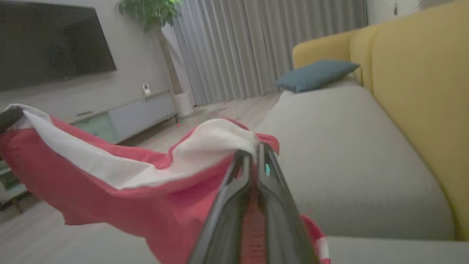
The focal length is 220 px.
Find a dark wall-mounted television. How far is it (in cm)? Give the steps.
Location: (35, 43)
Edge pixels: (30, 2), (44, 82)
Size in the image = √((44 - 30)² + (82 - 2)²) = 81 px
Real size ≈ 75.4 cm
Depth = focal length · real size / size in the image = 220 · 75.4 / 81 = 204.8 cm
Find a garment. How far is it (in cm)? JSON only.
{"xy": [141, 190], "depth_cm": 14.4}
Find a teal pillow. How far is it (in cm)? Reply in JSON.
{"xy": [312, 77], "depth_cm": 151.4}
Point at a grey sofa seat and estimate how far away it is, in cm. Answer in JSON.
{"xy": [364, 187], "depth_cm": 46.5}
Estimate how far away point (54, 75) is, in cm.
206.8
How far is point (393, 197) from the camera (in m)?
0.44
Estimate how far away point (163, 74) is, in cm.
350.6
